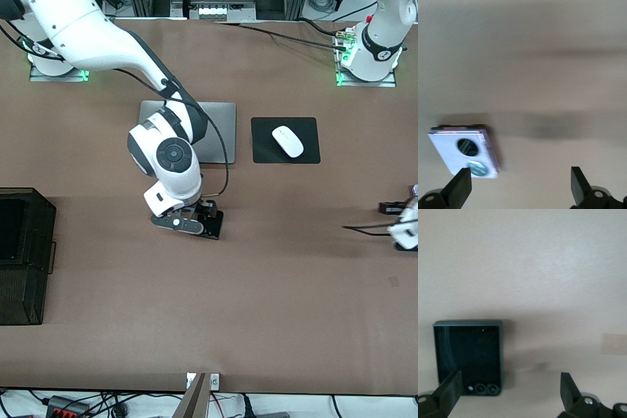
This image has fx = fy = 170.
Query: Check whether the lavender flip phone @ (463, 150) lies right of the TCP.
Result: nope
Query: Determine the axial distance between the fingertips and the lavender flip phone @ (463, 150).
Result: For the fingertips to be even with the lavender flip phone @ (463, 150), the arm must advance 6.0 cm.
